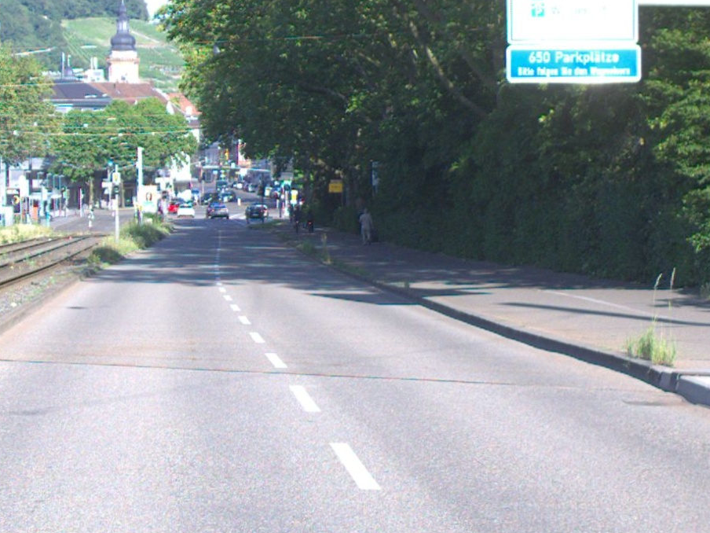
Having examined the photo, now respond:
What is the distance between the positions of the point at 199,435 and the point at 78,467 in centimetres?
255

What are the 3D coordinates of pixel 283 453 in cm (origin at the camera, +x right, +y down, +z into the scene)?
(-47, 122, 1773)

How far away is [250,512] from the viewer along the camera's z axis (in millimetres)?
14235

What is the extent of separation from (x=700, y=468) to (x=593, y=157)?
43519 mm

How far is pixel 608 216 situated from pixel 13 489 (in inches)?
1688

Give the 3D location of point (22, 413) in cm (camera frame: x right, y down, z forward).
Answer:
(-261, 115, 2102)

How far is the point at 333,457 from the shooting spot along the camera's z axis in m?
17.5

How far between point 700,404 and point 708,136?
2024 centimetres

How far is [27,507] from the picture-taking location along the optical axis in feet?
46.9

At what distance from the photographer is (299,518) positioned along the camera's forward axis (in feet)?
45.6

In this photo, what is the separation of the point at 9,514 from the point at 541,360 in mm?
15757

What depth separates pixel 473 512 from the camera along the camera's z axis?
46.8ft

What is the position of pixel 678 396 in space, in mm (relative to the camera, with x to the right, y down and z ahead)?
(2795, 1112, 23423)

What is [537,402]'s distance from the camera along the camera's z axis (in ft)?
74.1

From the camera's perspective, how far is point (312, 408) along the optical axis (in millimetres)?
21673

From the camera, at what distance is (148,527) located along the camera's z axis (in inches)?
530

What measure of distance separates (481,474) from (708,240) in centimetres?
2927

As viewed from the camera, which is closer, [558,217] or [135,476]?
[135,476]

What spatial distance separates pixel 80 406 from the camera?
21.7 m
